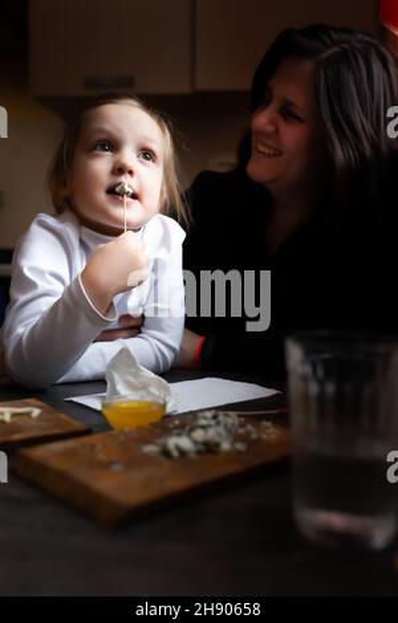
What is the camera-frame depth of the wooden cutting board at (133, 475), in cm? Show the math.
Edge pixels: (25, 479), (288, 429)
Actual size across the view ≈ 24.1 cm
Apparent size = √((288 - 25)² + (479 - 429)²) = 268 px
Focal length ≈ 580 px
Depth = focal length · actual size / apparent size = 580 · 24.1 / 268 = 52.2 cm
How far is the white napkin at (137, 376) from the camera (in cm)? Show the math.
Edge pixels: (105, 395), (171, 395)
Actual size across the view ≈ 9.5 cm
Apparent size = 171 - 105 = 66 px
Depth = focal length · actual size / apparent size = 580 · 9.5 / 66 = 83.5 cm
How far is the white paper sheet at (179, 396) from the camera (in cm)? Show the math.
Edge pixels: (68, 400), (277, 392)
Actual size across the view ≈ 33.4 cm
Apparent size = √((277 - 68)² + (400 - 392)²) = 209 px
Depth = focal length · actual size / apparent size = 580 · 33.4 / 209 = 92.7 cm
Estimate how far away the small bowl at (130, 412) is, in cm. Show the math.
Edge pixels: (102, 411), (165, 411)
Actual size across the view ≈ 7.9 cm
Apparent size = 165 - 102 = 63 px
Depth = focal length · actual size / apparent size = 580 · 7.9 / 63 = 72.7 cm
